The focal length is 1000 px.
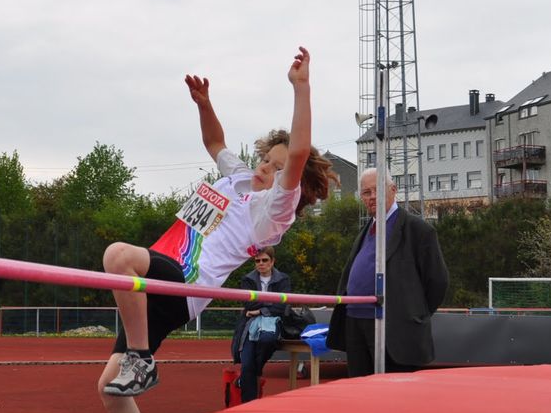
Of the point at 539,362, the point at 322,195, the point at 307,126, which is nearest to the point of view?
the point at 307,126

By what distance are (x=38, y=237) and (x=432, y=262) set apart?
2367 cm

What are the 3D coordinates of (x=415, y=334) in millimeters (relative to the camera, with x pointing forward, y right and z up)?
(5029, 689, -633)

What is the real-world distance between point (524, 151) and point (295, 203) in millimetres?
52783

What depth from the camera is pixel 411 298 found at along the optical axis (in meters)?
5.08

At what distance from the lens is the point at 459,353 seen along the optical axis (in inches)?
389

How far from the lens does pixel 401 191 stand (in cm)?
6043

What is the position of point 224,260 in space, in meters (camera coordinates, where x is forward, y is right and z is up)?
(3.60, -0.18, -0.19)

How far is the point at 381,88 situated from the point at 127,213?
37483 mm

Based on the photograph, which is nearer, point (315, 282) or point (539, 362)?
point (539, 362)

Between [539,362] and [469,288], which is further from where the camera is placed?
[469,288]

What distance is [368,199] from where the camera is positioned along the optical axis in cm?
541

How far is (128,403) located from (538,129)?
5355cm

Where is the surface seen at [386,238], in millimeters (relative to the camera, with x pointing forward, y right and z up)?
(5250, 573, -165)

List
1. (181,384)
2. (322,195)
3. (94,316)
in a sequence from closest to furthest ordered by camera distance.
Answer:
(322,195) → (181,384) → (94,316)

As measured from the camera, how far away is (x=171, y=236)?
3.63 m

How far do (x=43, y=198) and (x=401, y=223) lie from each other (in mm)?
55103

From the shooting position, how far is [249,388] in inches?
280

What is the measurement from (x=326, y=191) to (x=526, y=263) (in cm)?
2845

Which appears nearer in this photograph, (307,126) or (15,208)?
(307,126)

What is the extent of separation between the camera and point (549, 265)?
30.7 metres

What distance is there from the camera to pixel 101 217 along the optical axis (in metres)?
35.3

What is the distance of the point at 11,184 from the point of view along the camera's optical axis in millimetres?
55402
